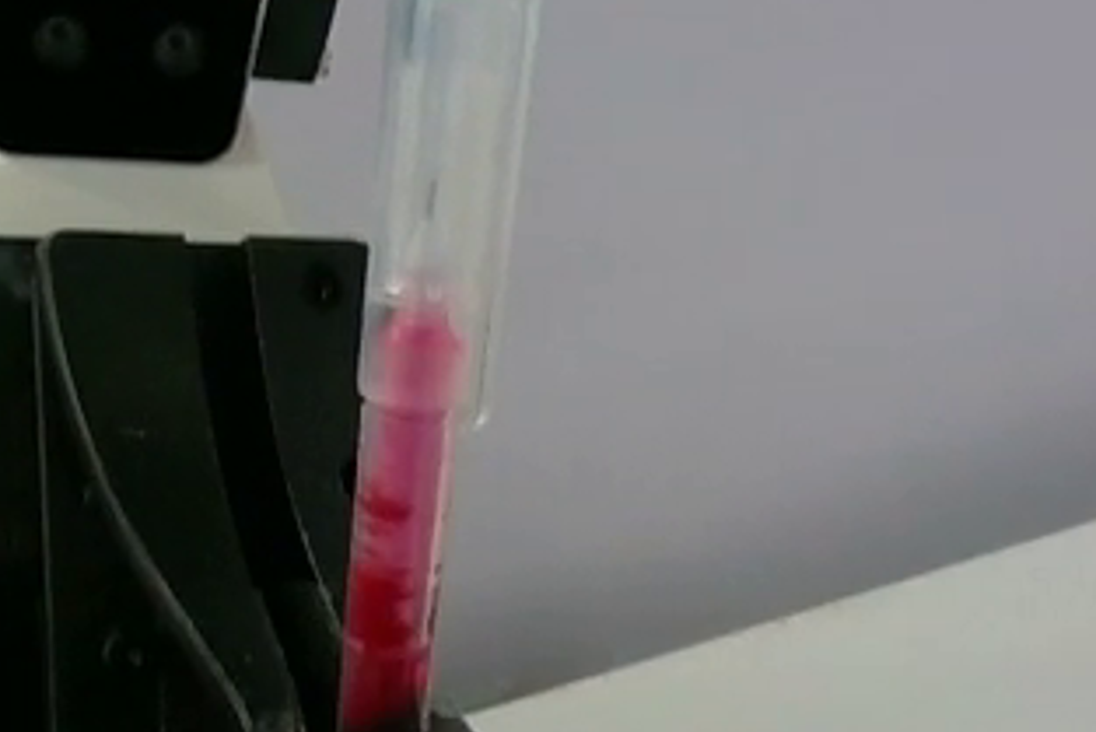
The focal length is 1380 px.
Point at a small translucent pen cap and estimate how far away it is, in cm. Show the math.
Pixel: (460, 40)
Opposite edges: (384, 190), (512, 205)
Size in pixels = sqrt((512 - 384)^2 + (205 - 190)^2) = 129 px
Physical size ≈ 1.2 cm
Depth = focal length * physical size / size in pixels = 1380 * 1.2 / 129 = 12.8 cm
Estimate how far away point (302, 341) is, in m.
0.202
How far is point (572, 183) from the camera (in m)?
0.616
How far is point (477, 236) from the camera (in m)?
0.126
